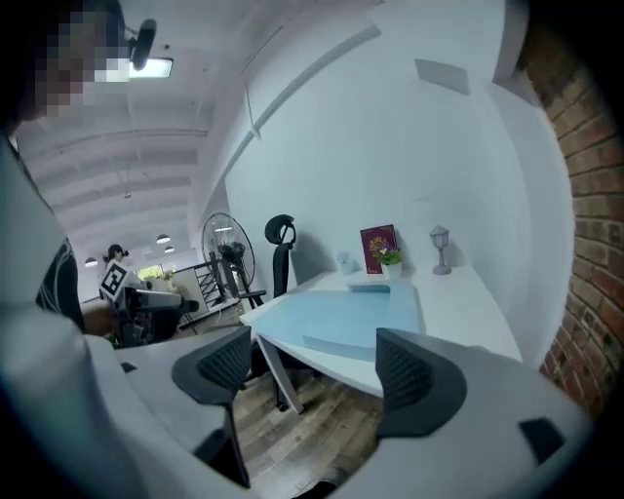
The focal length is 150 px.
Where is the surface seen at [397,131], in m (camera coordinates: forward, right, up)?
(0.492, 0.382, 0.551)

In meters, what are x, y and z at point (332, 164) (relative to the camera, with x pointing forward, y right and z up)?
(0.742, 0.115, 0.499)

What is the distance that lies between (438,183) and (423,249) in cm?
29.0

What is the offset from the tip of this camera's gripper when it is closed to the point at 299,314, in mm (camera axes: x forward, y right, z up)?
(369, -36, -154)

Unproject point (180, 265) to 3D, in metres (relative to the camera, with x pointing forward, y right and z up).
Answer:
(3.854, -4.306, -0.400)

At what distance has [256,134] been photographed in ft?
3.479

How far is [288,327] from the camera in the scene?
40.7 cm

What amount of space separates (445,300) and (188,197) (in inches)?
215.94

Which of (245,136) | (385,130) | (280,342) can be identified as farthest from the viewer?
(245,136)

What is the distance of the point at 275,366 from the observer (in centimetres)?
56.8

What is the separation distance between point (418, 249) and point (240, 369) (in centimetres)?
73.2

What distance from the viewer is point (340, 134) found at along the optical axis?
66.1 cm

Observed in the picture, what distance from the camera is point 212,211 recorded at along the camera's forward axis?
2.708 meters

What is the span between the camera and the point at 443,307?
0.970ft

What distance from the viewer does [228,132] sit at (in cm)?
133.4

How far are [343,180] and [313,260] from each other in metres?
0.547

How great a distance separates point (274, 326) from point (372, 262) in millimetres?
512

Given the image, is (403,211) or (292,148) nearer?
(403,211)

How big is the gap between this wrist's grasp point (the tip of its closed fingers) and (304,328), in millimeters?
322

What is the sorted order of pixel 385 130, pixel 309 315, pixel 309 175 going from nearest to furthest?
pixel 309 315 < pixel 385 130 < pixel 309 175

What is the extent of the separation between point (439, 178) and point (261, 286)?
1754 millimetres

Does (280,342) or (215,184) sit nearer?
(280,342)

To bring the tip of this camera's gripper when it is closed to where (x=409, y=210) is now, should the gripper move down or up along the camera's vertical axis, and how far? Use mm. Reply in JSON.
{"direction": "up", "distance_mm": 244}

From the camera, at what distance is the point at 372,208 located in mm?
672

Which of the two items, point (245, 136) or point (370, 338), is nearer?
point (370, 338)

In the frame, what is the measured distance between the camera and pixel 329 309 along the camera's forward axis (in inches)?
18.06

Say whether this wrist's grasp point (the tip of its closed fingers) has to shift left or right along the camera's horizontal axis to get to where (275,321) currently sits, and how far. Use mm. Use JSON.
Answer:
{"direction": "left", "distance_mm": 118}
